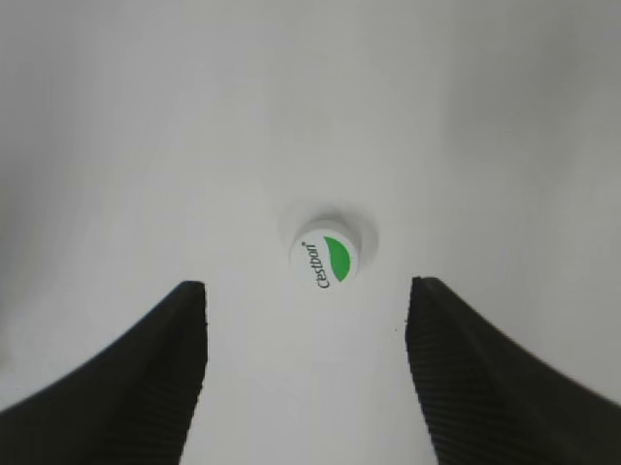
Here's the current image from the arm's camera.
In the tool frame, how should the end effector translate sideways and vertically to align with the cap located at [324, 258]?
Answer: Shift 0.008 m right and 0.028 m down.
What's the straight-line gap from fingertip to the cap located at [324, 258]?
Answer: About 0.083 m from the cap located at [324, 258].
